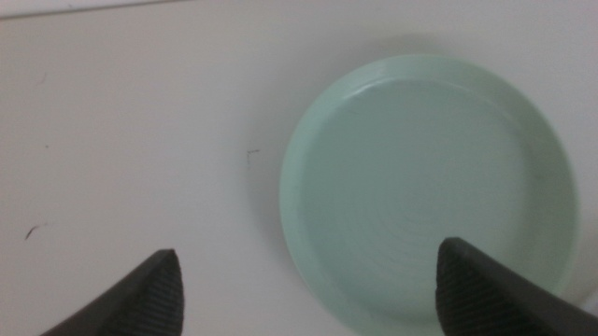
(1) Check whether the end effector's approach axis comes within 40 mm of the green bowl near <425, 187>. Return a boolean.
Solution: False
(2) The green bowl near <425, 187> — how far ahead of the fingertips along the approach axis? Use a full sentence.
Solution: Measured along the approach axis, the fingertips are short of the green bowl near <425, 187> by 0.170 m.
